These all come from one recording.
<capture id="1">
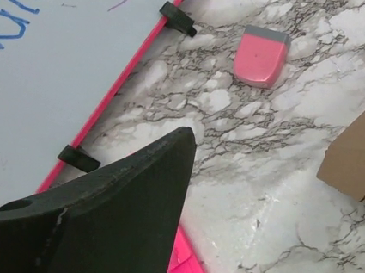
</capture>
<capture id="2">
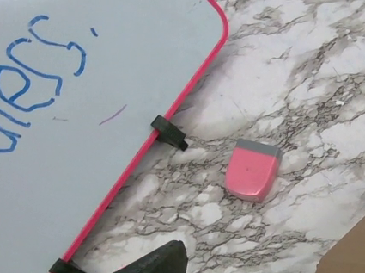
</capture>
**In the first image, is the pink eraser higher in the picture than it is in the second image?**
yes

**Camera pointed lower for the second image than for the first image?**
no

